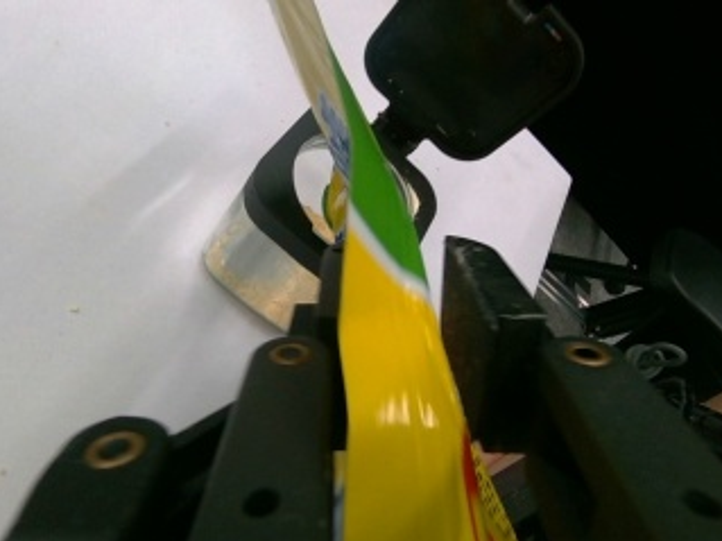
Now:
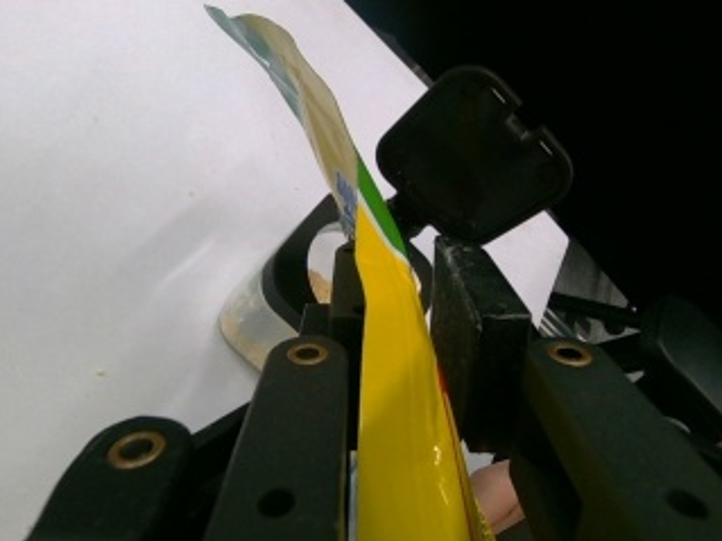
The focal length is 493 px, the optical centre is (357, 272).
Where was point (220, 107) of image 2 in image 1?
[196, 33]
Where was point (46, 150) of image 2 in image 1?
[2, 73]
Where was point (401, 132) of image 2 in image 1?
[392, 29]
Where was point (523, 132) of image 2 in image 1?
[527, 14]
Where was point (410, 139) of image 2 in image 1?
[402, 37]
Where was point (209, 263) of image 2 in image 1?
[190, 196]
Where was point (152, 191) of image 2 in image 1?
[124, 119]
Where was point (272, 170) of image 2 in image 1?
[255, 101]
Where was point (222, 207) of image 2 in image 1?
[202, 137]
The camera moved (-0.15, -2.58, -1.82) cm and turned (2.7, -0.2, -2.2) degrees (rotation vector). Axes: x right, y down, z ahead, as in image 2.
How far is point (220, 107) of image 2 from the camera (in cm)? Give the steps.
In image 1: (196, 33)
Lens distortion: small
With the camera's turn undone = (196, 33) rotated by (-2.7, 0.2, 2.2) degrees = (210, 56)
Disparity in y = 56 - 107 = -51 px
Pixels from centre = 56 - 272 = -216 px
Depth = (focal length × move down - pixels from centre × move ahead) / disparity = (493 × (-2.58) - (-216) × (-1.82)) / (-51) = (-1271.94 - 393.12) / (-51) = -1665.06 / (-51) = 32.6 cm
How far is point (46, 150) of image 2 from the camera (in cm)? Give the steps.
In image 1: (2, 73)
Lens distortion: small
With the camera's turn undone = (2, 73) rotated by (-2.7, 0.2, 2.2) degrees = (18, 87)
Disparity in y = 87 - 150 = -63 px
Pixels from centre = 87 - 272 = -185 px
Depth = (focal length × move down - pixels from centre × move ahead) / disparity = (493 × (-2.58) - (-185) × (-1.82)) / (-63) = (-1271.94 - 336.7) / (-63) = -1608.64 / (-63) = 25.5 cm
